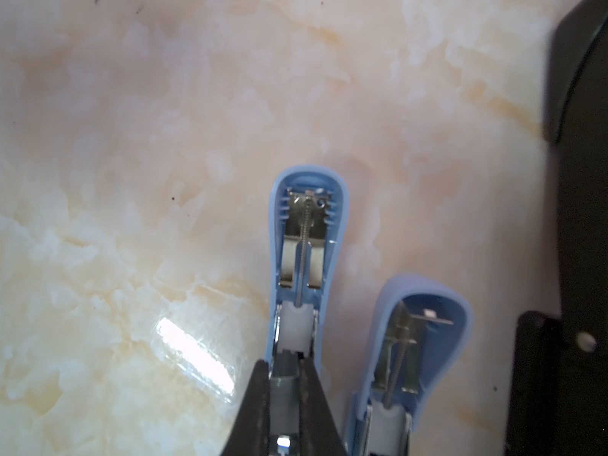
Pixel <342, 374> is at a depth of 0.118 meters.
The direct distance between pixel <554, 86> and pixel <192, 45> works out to 0.180 meters.
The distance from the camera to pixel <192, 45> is 0.132 meters.
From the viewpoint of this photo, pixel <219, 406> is 0.115 meters away.
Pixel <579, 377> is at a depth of 0.103 meters.
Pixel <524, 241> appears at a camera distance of 0.128 meters.
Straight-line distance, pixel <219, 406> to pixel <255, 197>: 0.093 meters.
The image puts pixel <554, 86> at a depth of 0.132 meters.
